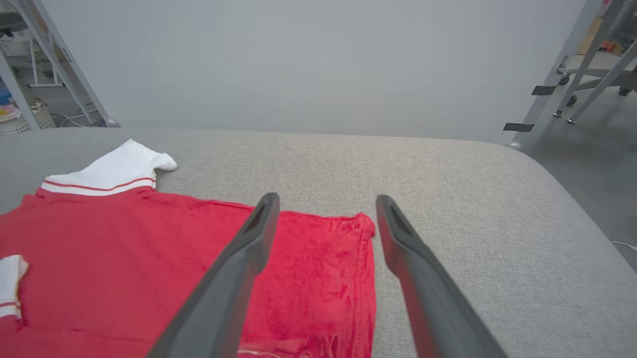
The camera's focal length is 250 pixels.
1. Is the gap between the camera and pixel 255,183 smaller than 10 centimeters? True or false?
false
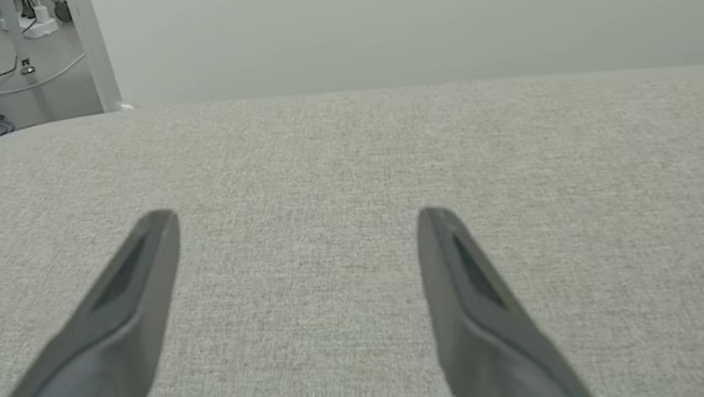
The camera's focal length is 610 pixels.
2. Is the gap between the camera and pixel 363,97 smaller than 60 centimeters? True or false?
true
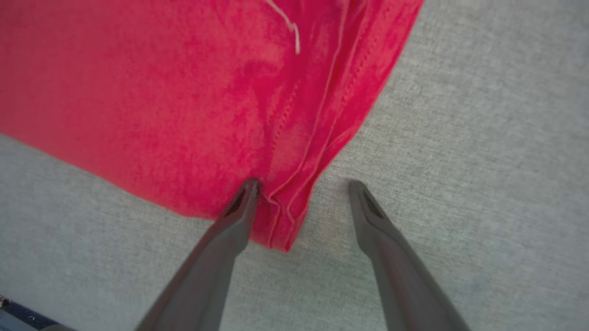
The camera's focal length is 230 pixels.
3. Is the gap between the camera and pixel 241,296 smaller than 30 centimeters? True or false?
true
